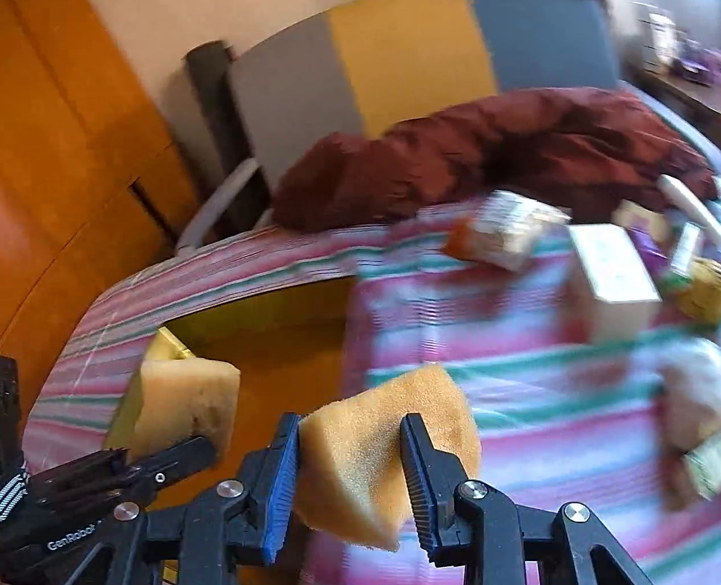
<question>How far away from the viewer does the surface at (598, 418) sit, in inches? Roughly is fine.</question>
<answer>I'd say 8 inches.</answer>
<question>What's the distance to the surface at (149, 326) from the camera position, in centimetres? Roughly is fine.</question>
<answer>Looks like 51 centimetres.</answer>
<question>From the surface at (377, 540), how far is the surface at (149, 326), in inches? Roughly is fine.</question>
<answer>Best guess: 22 inches.</answer>
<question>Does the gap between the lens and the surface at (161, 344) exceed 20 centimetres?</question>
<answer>Yes</answer>
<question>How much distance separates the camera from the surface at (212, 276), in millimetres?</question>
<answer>The camera is 527 millimetres from the surface at (212, 276).</answer>
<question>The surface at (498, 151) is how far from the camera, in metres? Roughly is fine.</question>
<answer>I'd estimate 0.40 metres.</answer>
